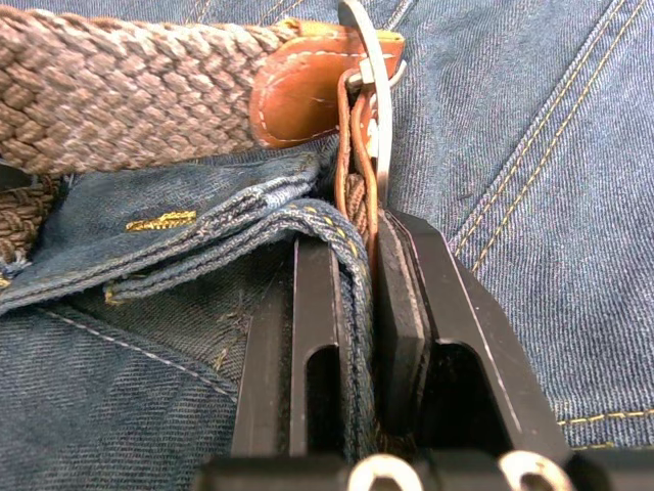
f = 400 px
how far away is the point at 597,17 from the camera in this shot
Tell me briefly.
It's roughly 5.3 inches from the lens.
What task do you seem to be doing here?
You can see me gripping or handling a pair of jeans or similar denim garment with a belt.
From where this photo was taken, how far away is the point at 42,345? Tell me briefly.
3.6 inches from the camera.
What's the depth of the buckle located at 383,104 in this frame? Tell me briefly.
Roughly 3.1 inches.
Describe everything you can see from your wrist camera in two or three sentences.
A close-up shows blue denim with yellow and pale stitching, along with a braided brown belt that has tan leather pieces and a metal buckle. Dark gripper fingers reach in from the bottom edge and are closed around a folded edge of the denim, close to the buckle.
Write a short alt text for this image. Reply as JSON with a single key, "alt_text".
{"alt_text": "Dark gripper fingers at a fold of blue denim beside a braided brown belt with a metal buckle"}
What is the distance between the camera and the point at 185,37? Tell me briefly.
Approximately 3.1 inches.
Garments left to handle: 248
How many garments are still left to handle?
There are 248 garments left to handle.
